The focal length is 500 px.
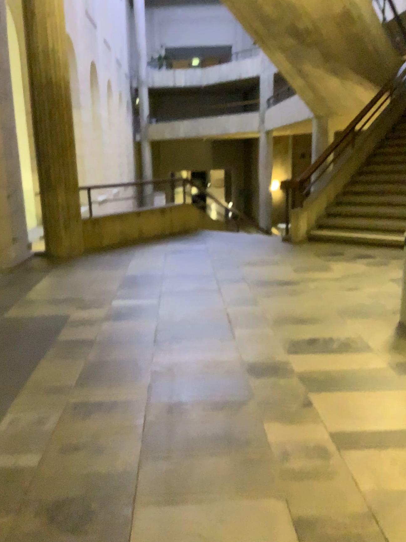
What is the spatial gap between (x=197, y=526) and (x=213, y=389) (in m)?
1.12

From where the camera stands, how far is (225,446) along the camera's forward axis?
94.0 inches

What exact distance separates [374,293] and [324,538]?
3.40m

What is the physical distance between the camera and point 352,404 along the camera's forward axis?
2.76 meters

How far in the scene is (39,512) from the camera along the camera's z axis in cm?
196

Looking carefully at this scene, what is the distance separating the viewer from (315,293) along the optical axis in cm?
495

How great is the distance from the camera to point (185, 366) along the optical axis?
3314 millimetres

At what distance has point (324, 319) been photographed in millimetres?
4197

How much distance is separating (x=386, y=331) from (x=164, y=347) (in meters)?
1.70

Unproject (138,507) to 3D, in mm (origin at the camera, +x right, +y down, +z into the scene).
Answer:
(-254, 933, 1986)

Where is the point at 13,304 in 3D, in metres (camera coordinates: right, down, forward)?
(-1.79, 0.32, 4.71)

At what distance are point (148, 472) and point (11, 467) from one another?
2.04 feet

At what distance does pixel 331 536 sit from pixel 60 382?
1.87 m

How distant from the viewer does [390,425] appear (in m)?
2.54

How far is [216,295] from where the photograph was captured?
16.1 ft

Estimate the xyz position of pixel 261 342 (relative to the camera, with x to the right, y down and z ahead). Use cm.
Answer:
(43, 53, 370)

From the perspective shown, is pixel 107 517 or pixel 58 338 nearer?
pixel 107 517

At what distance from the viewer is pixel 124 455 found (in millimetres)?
2326

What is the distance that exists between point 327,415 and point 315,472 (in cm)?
51
